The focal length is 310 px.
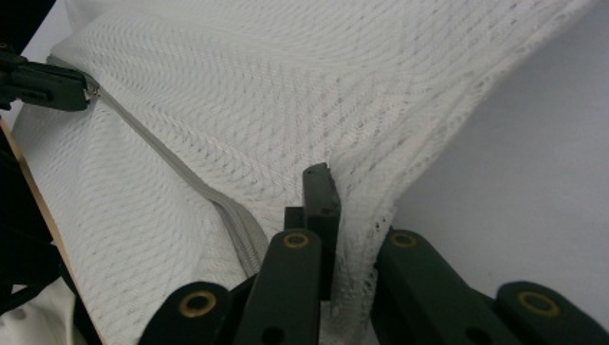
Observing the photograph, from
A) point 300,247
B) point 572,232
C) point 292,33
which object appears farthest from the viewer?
point 292,33

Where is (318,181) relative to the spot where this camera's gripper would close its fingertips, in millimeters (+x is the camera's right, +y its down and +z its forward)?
(-4, -4, -17)

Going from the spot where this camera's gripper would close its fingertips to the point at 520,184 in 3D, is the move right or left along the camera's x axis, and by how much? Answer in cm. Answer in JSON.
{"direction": "right", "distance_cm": 6.5}

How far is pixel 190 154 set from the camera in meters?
0.18

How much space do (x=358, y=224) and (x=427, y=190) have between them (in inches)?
2.15

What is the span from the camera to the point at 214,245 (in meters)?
0.14

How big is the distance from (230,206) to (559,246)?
0.400 ft

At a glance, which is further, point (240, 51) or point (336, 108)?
point (240, 51)

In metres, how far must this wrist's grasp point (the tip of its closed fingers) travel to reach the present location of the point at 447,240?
0.05

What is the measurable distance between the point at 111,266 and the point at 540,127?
0.678 ft

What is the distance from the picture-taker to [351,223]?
3.16 inches

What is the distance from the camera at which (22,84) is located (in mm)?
211

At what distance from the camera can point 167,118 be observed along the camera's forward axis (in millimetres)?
196

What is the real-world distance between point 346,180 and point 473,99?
0.144 ft

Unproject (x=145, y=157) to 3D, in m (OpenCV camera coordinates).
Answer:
(-0.100, -0.009, 0.197)

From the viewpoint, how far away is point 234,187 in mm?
149

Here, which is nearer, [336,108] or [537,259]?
[537,259]

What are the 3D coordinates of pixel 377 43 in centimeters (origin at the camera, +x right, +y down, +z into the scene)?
(3.1, -5.5, 13.4)

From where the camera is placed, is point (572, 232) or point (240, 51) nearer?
point (572, 232)

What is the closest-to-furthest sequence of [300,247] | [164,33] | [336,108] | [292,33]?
[300,247]
[336,108]
[292,33]
[164,33]

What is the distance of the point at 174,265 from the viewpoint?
0.15m

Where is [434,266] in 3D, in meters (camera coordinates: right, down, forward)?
(0.026, 0.019, 0.062)

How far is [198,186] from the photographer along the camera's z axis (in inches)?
6.46

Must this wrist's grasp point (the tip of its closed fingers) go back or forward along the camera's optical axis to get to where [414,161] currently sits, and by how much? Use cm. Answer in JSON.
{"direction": "back", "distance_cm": 2.2}

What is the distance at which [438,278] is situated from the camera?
0.191ft

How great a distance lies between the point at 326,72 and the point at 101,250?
15.7 cm

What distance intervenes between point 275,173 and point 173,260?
71mm
